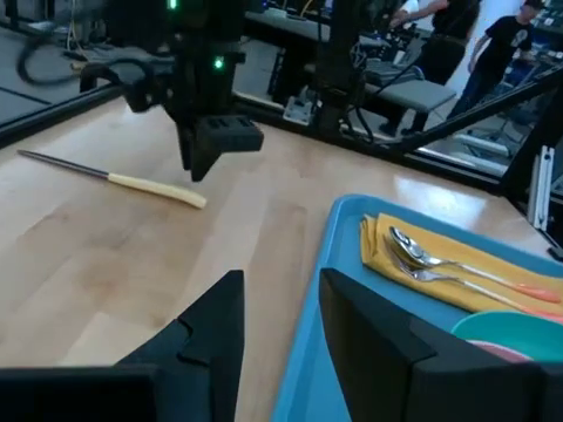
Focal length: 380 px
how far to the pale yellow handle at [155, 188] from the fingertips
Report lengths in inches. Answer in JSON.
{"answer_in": 12.4}

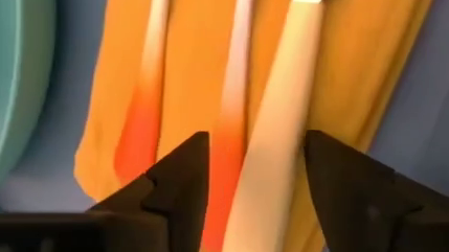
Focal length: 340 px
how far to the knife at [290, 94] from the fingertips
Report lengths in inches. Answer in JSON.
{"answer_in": 0.8}

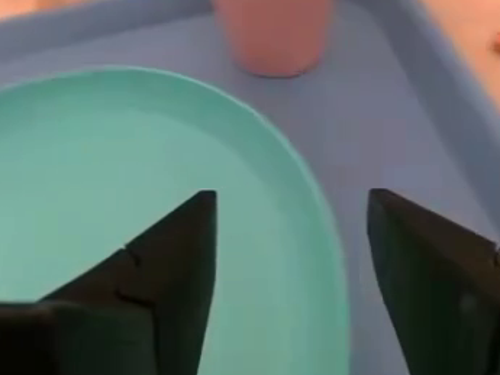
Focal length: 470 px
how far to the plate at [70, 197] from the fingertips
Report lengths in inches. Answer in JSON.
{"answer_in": 6.3}

